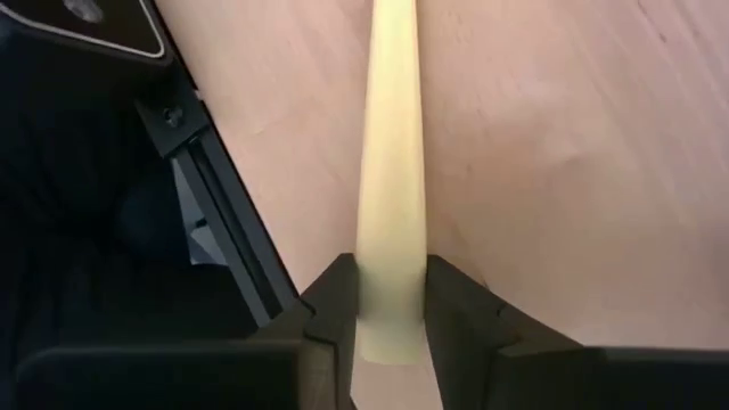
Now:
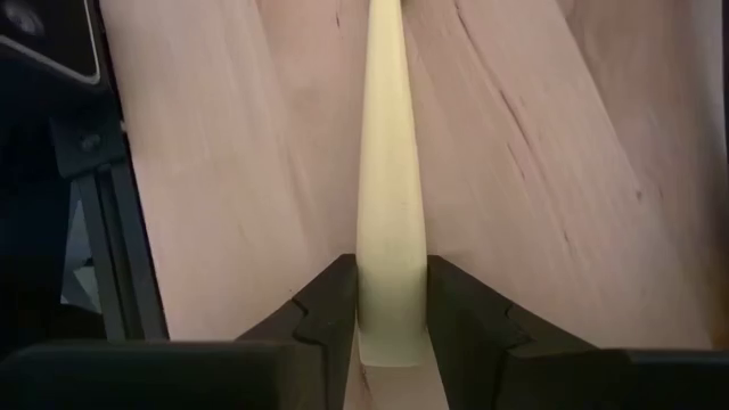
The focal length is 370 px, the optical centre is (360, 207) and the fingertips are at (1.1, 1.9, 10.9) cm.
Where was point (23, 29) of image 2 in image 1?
[85, 18]
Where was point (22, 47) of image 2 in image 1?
[88, 38]
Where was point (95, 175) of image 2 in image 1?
[188, 150]
